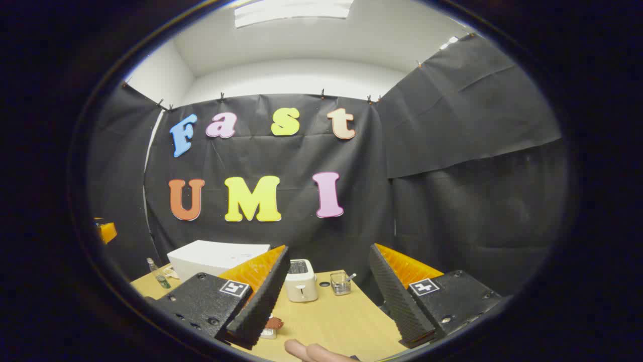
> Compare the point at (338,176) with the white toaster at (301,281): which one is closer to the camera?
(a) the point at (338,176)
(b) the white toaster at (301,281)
(b) the white toaster at (301,281)
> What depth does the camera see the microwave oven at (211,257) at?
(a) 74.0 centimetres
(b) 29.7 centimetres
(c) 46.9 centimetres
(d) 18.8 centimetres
(c) 46.9 centimetres
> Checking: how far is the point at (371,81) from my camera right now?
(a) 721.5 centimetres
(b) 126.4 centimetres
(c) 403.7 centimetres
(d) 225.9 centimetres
(b) 126.4 centimetres
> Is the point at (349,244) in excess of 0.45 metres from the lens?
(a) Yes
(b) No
(a) Yes
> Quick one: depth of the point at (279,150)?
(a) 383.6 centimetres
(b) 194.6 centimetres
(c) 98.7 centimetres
(c) 98.7 centimetres
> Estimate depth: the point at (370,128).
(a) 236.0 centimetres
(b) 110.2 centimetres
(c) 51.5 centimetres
(b) 110.2 centimetres
